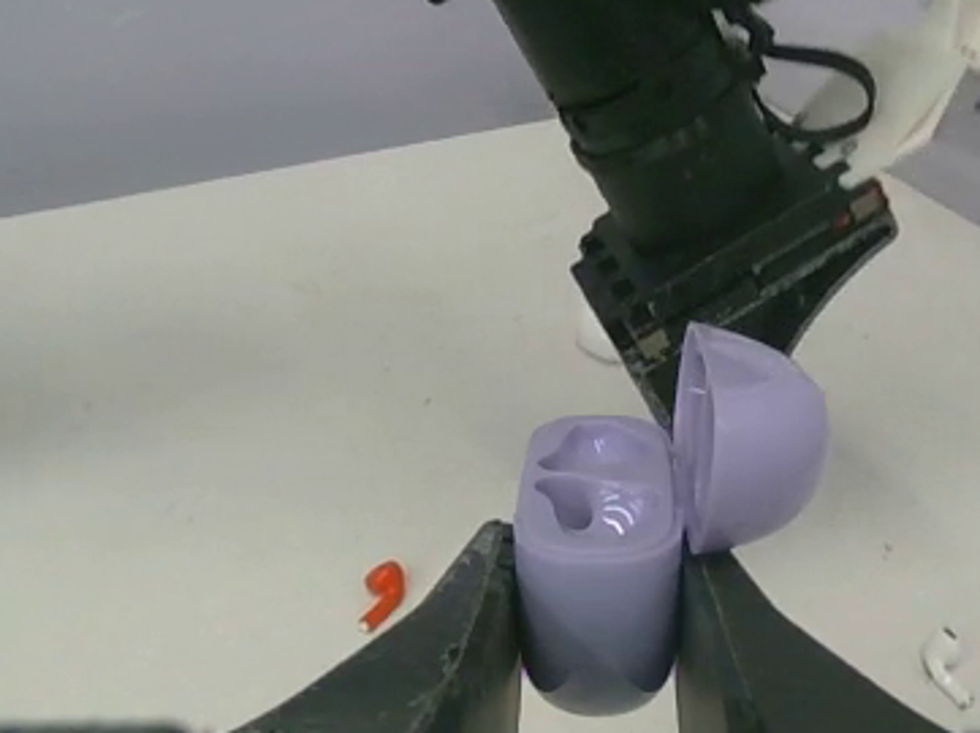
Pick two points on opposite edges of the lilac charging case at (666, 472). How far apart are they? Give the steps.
Real size ≈ 4.6 cm
Edges: (525, 650), (767, 347)
Size in pixels = √((767 − 525)² + (650 − 347)²) = 388 px
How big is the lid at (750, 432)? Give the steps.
Real size ≈ 2.4 cm
Edges: (750, 340), (750, 541)
Size in pixels = 541 − 340 = 201 px
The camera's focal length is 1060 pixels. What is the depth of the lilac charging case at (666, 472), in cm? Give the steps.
Distance = focal length × real size ÷ size in pixels = 1060 × 4.6 ÷ 388 = 12.6 cm
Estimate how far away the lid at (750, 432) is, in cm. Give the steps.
Distance = focal length × real size ÷ size in pixels = 1060 × 2.4 ÷ 201 = 12.7 cm
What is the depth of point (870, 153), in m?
0.335
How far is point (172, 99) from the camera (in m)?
0.750
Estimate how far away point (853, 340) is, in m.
0.613
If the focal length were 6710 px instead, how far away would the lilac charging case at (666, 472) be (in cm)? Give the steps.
Distance = focal length × real size ÷ size in pixels = 6710 × 4.6 ÷ 388 = 79.6 cm
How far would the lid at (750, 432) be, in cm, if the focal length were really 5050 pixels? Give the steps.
Distance = focal length × real size ÷ size in pixels = 5050 × 2.4 ÷ 201 = 60.3 cm
